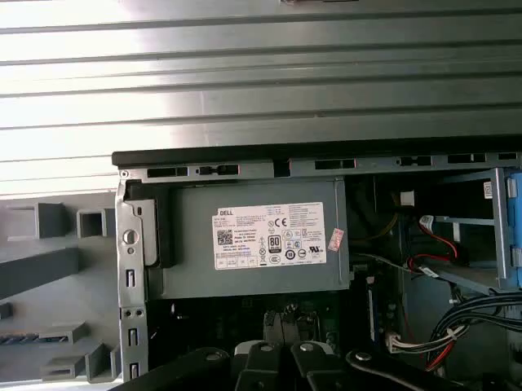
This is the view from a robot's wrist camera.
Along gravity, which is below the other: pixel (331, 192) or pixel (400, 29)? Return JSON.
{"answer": "pixel (400, 29)"}
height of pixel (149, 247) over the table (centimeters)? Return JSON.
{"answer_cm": 16.6}
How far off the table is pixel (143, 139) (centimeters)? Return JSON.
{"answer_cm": 0.0}
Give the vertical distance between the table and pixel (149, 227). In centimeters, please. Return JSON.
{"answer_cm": 16.6}
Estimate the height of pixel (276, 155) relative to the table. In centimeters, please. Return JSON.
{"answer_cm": 16.7}
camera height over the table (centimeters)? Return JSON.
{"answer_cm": 37.9}
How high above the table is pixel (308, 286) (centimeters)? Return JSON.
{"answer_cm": 15.3}
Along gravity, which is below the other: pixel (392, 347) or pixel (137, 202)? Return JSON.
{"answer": "pixel (392, 347)"}
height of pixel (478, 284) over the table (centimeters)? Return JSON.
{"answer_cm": 13.4}
